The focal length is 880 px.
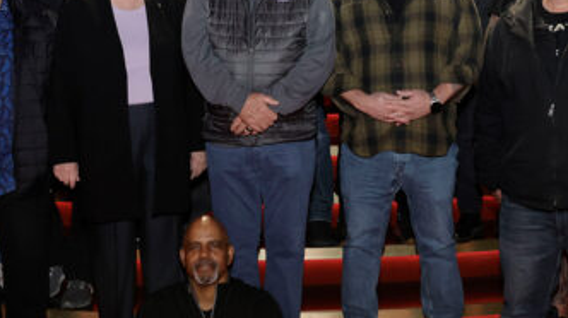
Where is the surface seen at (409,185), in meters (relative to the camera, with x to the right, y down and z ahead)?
(0.44, 0.09, 3.04)

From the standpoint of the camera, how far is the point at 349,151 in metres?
3.08

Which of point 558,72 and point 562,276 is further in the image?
point 562,276

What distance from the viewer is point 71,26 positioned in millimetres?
2940

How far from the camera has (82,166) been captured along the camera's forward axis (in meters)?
2.97

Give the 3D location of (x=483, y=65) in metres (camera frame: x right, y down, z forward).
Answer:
(0.66, -0.31, 2.87)

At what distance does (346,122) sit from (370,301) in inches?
25.0

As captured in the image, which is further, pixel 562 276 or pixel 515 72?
pixel 562 276

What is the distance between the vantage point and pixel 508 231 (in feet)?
9.32

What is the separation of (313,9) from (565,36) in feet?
2.67

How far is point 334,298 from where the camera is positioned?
11.8 feet

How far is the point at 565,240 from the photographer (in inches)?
111

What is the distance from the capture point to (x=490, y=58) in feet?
9.28

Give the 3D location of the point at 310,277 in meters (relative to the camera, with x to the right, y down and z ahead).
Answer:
(0.11, 0.49, 3.69)

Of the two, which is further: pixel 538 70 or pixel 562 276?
pixel 562 276

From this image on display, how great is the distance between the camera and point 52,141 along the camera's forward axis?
300 centimetres

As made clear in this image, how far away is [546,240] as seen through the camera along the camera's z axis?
280cm

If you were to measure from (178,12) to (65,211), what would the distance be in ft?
4.99

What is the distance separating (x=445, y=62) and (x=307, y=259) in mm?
1092

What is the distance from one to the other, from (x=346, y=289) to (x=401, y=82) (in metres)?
0.75

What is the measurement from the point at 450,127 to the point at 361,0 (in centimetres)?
54
